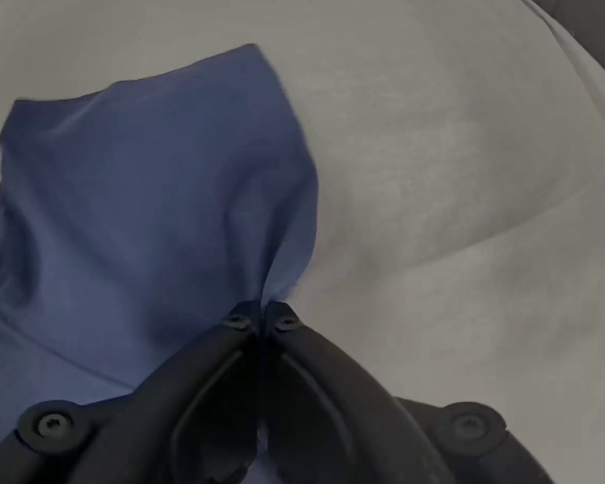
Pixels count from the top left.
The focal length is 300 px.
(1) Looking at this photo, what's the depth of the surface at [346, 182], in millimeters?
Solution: 145 millimeters
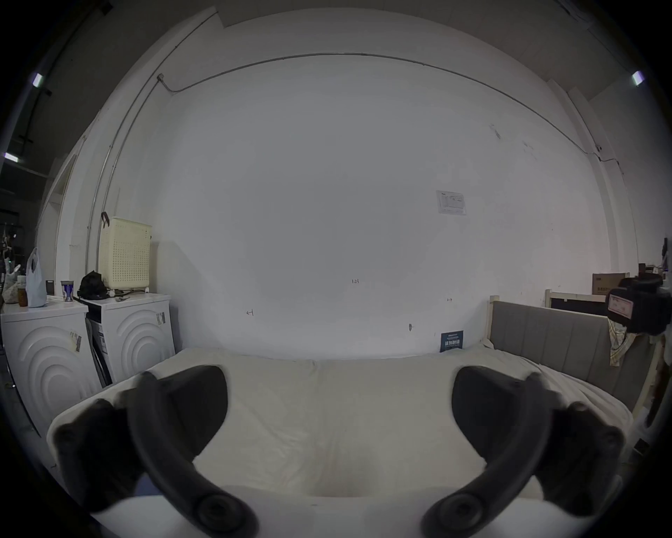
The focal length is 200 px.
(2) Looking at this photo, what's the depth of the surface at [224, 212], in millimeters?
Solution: 1168 millimeters
